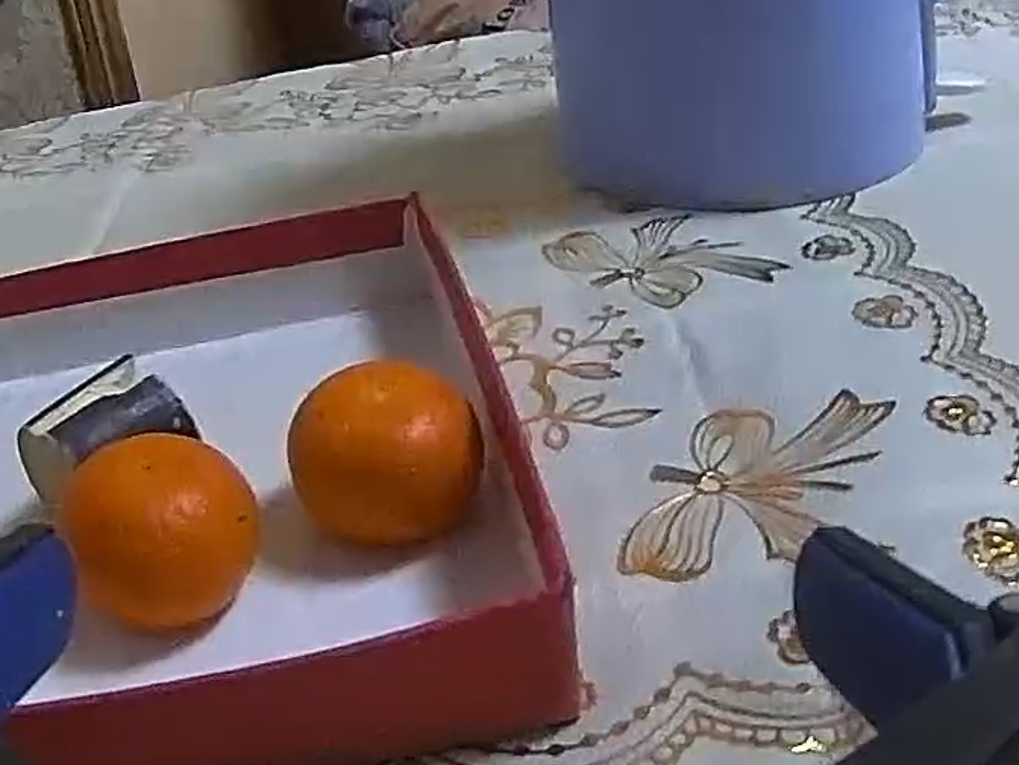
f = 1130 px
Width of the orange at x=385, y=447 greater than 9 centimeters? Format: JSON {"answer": false}
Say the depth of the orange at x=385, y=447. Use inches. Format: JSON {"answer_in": 9.4}
